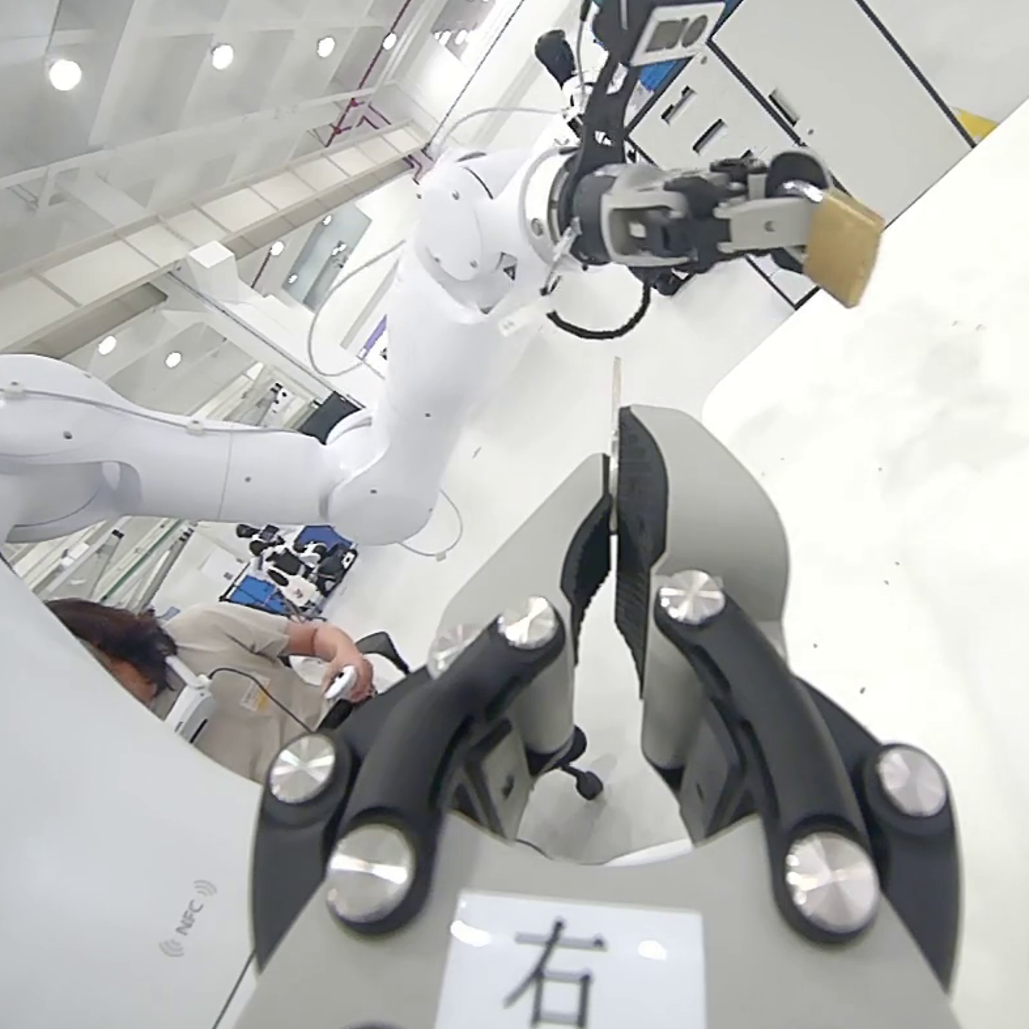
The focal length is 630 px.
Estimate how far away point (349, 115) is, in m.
5.68
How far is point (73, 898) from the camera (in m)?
0.29
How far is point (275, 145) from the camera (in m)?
5.18
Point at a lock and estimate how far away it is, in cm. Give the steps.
Location: (847, 242)
Edges: (830, 295), (854, 200)
Apparent size = sqrt((854 - 830)^2 + (295 - 200)^2) = 98 px
Real size ≈ 4.0 cm
Distance = focal length * real size / apparent size = 630 * 4.0 / 98 = 25.7 cm
